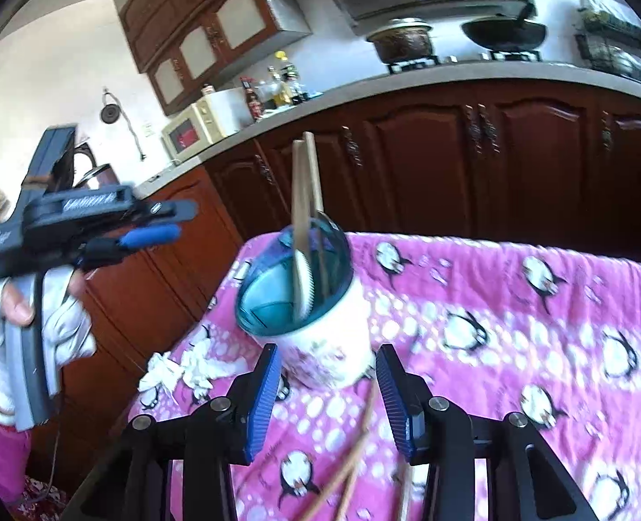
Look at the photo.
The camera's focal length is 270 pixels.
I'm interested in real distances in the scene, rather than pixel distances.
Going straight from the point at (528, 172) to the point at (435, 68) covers 0.40 m.
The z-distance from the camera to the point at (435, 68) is 0.56 m.
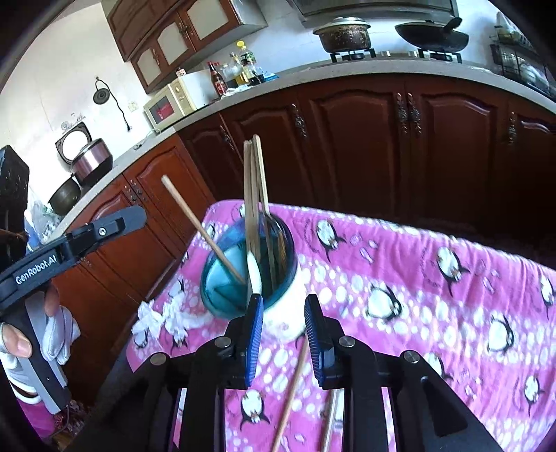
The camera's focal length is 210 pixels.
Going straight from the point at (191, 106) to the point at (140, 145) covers 0.42 m.
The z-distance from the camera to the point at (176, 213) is 1.17 m.
